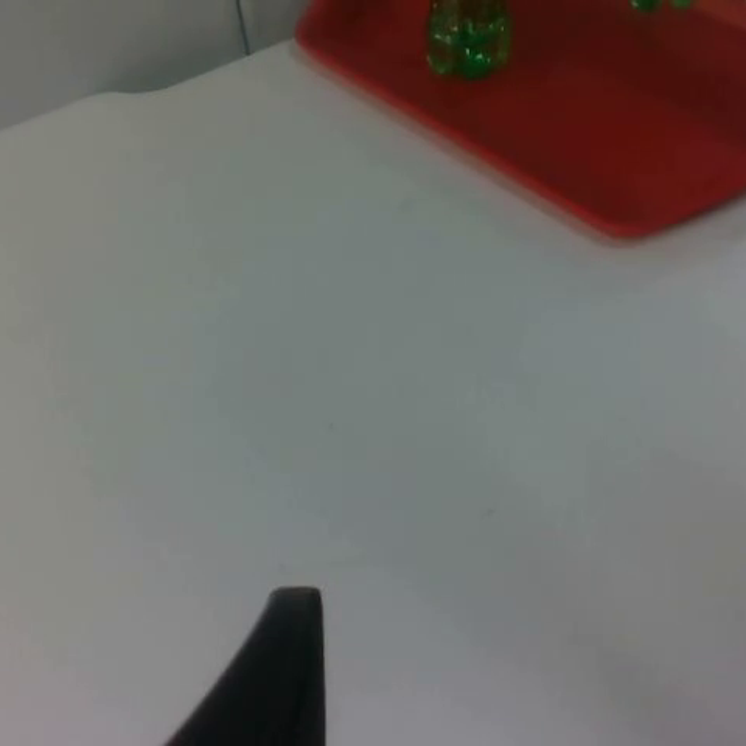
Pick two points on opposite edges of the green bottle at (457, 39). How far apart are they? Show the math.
Physical size: about 5.9 cm
Edge pixels: (428, 39), (510, 39)
Apparent size = 510 - 428 = 82 px
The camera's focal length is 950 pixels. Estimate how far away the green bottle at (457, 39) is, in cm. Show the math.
Depth = focal length * physical size / apparent size = 950 * 5.9 / 82 = 68.4 cm
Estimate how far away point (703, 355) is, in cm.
50.9
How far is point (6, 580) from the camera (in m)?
0.46
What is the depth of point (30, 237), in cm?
62.9
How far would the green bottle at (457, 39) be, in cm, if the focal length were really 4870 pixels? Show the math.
Depth = focal length * physical size / apparent size = 4870 * 5.9 / 82 = 350.4 cm
